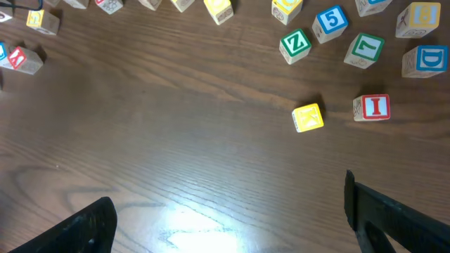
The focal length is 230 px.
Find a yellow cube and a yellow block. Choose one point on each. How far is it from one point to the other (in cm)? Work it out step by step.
Yellow cube: at (308, 121), depth ≈ 28.7 cm
Yellow block: at (35, 18), depth ≈ 37.8 cm
Difference in the image plane ≈ 45.5 cm
Depth difference = 37.8 - 28.7 = 9.1 cm
Distance = √(difference in the image plane² + depth difference²) = √(45.5² + 9.1²) = 46.4 cm
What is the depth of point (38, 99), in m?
0.405
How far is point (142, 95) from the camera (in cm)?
36.5
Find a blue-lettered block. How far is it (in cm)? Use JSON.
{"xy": [425, 60], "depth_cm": 26.5}
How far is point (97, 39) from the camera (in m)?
0.388
